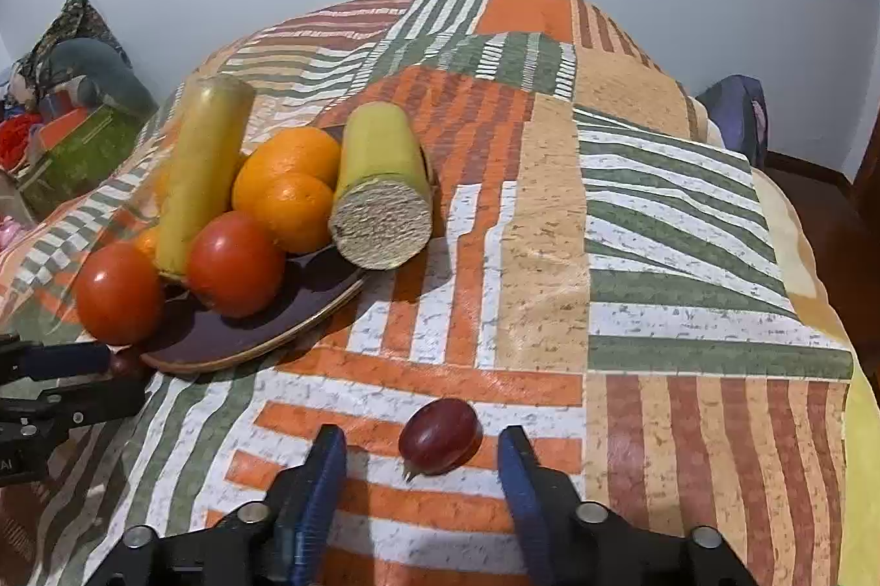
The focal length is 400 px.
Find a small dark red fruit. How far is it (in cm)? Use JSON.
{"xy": [442, 432], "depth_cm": 12.0}
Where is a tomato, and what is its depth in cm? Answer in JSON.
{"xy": [117, 288], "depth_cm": 14.1}
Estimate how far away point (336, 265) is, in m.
0.178
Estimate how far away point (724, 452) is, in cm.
10.4
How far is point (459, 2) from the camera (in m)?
0.403
